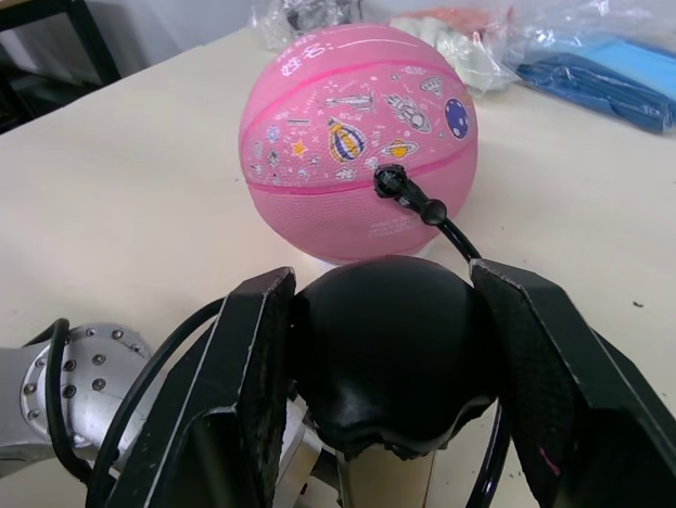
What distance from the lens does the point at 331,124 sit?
25.3 cm

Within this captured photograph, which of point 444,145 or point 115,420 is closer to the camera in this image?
point 115,420

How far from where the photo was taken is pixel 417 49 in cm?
27.7

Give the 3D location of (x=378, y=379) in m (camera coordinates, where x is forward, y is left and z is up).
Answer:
(0.073, -0.007, -0.022)

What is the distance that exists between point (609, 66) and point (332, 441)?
55.6 cm

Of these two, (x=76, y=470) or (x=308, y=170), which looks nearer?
(x=76, y=470)

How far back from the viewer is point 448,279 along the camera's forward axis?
0.301 ft

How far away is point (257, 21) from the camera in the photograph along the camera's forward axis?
721 millimetres

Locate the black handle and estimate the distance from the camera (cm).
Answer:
[391,344], 7.7 cm

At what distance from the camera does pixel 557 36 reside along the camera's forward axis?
1.667 feet

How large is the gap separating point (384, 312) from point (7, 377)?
0.22 metres

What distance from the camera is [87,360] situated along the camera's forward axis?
0.686 ft

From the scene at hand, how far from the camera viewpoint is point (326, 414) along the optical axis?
7.4 centimetres

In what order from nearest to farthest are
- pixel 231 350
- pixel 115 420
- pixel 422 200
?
pixel 231 350 → pixel 115 420 → pixel 422 200

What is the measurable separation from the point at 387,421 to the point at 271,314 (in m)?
0.03

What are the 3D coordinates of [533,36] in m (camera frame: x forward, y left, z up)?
(0.516, -0.243, 0.271)

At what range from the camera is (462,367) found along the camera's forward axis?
7.5cm

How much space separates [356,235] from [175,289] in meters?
0.17
